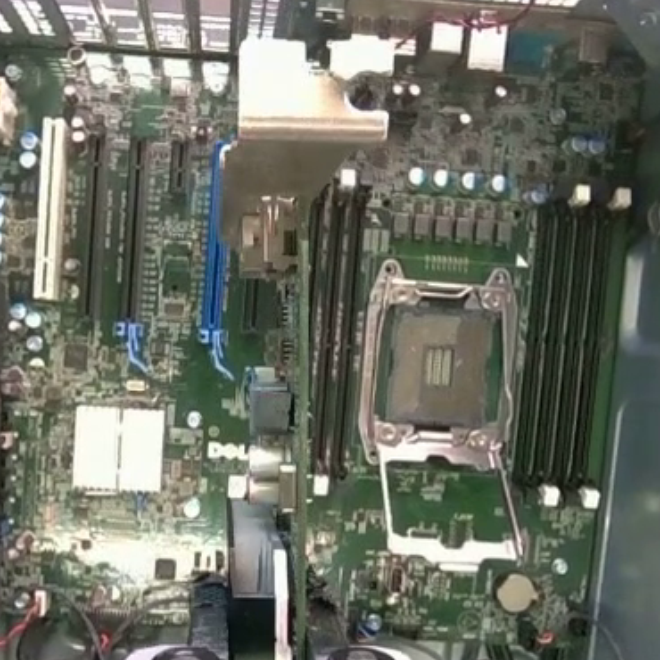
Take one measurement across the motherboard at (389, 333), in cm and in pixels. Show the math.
True span ≈ 30.5 cm
Edges: (7, 314), (613, 345)
Span in pixels = √((613 − 7)² + (345 − 314)²) = 607 px
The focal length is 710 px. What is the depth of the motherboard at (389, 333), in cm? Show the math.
Distance = focal length × true span ÷ span in pixels = 710 × 30.5 ÷ 607 = 35.7 cm
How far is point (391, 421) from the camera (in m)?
0.355
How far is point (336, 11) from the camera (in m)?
0.318
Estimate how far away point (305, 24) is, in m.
0.324
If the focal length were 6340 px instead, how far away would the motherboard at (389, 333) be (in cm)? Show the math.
Distance = focal length × true span ÷ span in pixels = 6340 × 30.5 ÷ 607 = 318.6 cm
